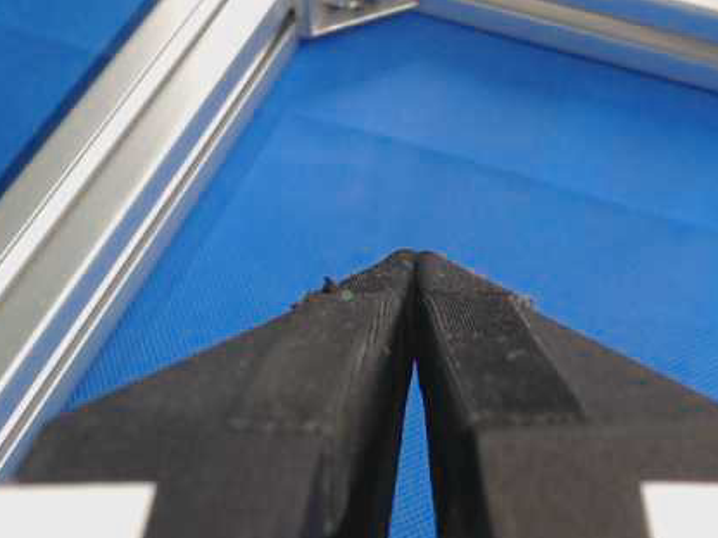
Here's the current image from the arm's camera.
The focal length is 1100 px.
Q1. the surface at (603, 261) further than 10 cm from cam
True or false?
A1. true

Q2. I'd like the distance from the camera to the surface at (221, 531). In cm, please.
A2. It's roughly 6.5 cm from the lens.

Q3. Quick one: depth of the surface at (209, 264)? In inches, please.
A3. It's about 11.1 in away.

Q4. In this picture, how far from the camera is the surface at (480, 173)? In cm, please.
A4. Close to 30.2 cm.

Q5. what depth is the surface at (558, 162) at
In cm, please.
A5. 30.6 cm or so.

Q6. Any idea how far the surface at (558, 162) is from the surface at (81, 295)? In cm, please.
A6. Looks like 13.6 cm.

